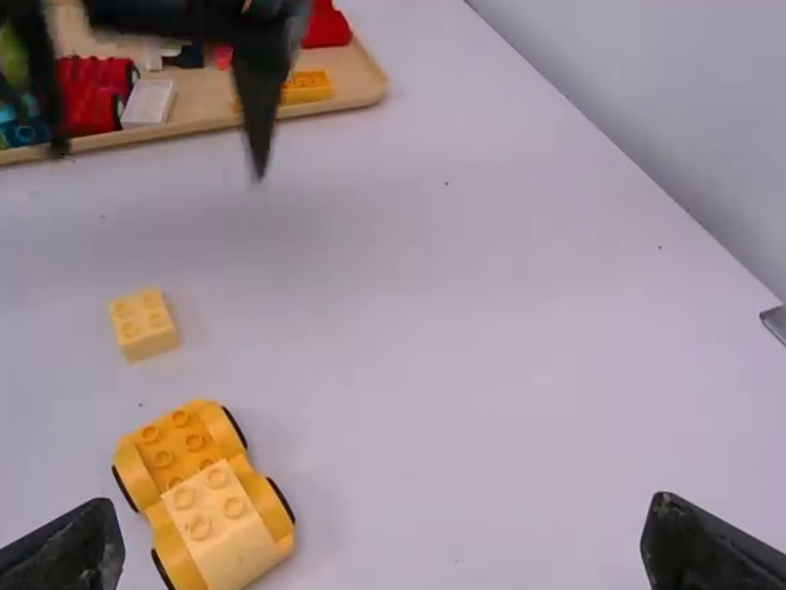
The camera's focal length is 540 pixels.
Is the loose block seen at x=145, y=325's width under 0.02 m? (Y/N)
N
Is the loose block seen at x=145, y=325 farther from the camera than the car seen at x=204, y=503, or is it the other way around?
The loose block
